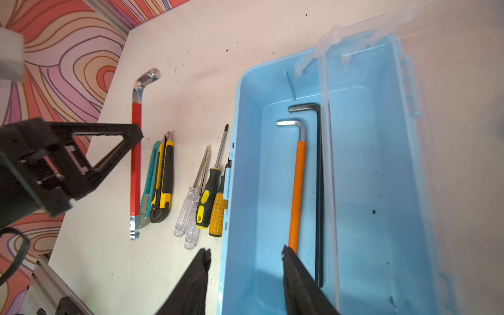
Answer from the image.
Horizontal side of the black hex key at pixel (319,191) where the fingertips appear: left
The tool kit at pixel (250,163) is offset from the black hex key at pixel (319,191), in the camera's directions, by 3.1 inches left, 1.2 inches up and 0.8 inches forward.
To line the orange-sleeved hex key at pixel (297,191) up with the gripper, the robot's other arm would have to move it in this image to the left.
